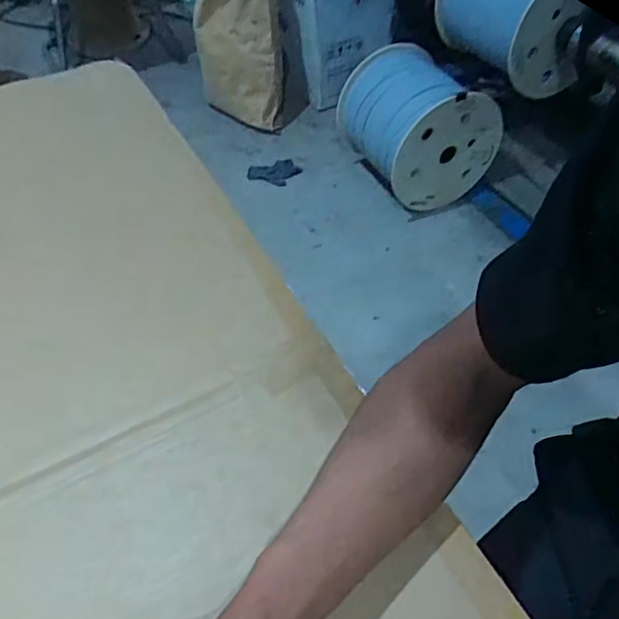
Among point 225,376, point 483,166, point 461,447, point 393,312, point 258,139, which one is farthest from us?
point 258,139

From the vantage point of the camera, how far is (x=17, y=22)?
87.13 inches

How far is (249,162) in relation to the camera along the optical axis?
188.5 cm

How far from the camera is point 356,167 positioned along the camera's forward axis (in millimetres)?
1898

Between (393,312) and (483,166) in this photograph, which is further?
(483,166)

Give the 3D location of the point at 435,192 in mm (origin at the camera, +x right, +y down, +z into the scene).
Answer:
(352, -327, 1676)

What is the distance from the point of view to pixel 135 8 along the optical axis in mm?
2513

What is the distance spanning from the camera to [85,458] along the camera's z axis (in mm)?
473

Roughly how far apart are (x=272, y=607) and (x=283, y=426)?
167mm

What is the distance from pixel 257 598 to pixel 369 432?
0.412 feet

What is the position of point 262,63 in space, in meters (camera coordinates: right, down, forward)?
(-0.152, -0.796, 1.935)

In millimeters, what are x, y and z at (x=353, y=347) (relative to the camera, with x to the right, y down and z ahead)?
(105, 92, 1441)

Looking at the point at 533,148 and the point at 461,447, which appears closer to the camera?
the point at 461,447

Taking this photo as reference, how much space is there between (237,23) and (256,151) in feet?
1.30

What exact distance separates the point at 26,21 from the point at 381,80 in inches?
56.20

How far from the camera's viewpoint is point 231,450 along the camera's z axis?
0.48m

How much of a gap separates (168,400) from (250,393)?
0.07 meters

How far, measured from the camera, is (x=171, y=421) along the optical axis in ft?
1.60

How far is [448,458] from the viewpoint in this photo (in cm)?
40.1

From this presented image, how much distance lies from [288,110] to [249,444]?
170.7 cm

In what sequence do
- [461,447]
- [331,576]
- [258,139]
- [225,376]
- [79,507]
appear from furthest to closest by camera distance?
[258,139]
[225,376]
[79,507]
[461,447]
[331,576]

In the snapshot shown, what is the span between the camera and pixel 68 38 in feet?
7.63

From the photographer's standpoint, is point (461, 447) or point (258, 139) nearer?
point (461, 447)
